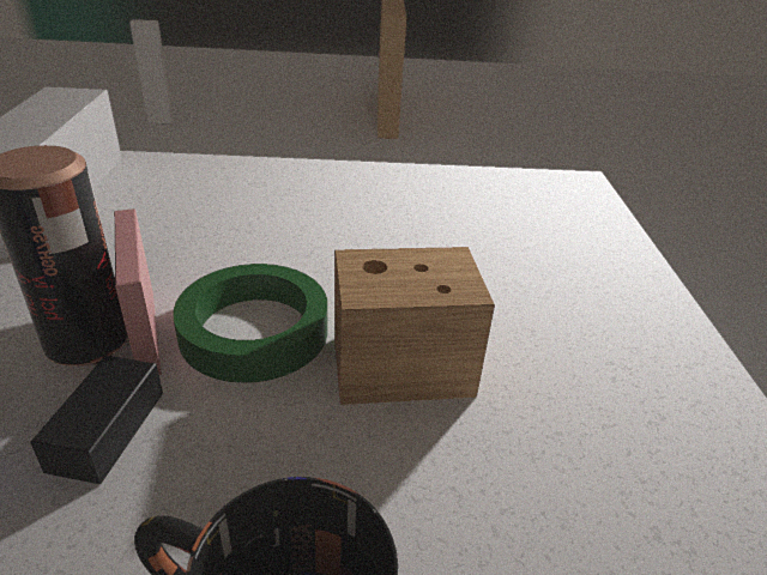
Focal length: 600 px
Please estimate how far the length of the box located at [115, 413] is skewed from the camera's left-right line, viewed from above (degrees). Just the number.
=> 79
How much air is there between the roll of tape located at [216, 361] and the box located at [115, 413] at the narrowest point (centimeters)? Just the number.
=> 2.7
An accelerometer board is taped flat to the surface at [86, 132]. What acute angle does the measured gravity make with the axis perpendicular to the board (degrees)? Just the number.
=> 90
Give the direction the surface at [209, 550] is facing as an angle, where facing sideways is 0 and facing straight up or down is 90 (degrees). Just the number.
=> 0
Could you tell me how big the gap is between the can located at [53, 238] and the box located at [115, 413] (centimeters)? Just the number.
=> 2.4
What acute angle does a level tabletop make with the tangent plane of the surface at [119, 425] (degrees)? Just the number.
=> 89
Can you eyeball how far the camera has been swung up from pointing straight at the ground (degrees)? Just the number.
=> 55
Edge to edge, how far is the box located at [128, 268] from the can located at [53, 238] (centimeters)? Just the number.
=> 0.5
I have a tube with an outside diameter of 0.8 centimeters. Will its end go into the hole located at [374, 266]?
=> Yes.
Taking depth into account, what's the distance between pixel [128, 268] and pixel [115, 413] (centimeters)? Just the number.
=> 8.6
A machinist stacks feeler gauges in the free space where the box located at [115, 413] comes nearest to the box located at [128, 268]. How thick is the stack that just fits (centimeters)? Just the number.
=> 0.8
